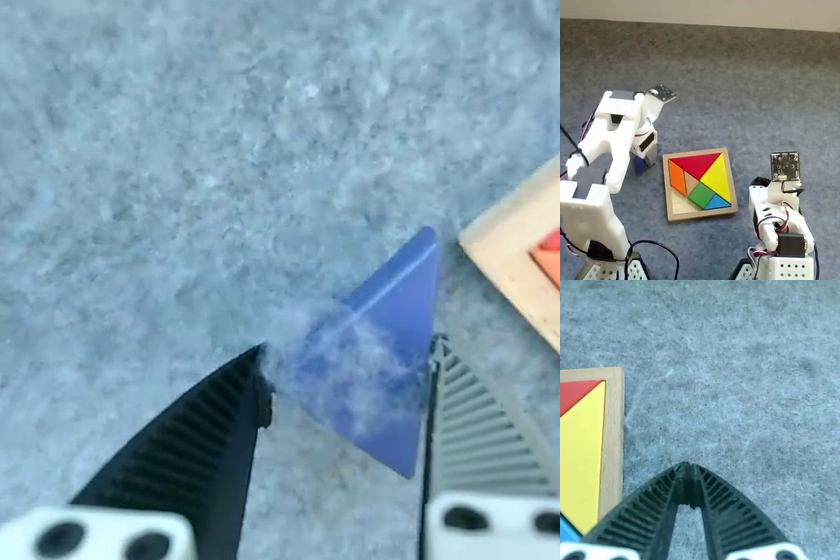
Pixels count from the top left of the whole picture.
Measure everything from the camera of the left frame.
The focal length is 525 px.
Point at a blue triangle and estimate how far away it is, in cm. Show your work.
Position in the image: (370, 348)
Endpoints: (306, 339), (428, 354)
Size in the image = √((428 - 306)² + (354 - 339)²) = 123 px
True size ≈ 2.7 cm
Distance = focal length × true size / size in the image = 525 × 2.7 / 123 = 11.5 cm
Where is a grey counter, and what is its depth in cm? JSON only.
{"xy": [117, 176], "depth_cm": 10.8}
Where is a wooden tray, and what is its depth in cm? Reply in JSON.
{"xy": [524, 275], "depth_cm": 11.3}
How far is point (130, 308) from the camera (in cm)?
12.4
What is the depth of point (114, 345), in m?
0.129
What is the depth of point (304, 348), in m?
0.119
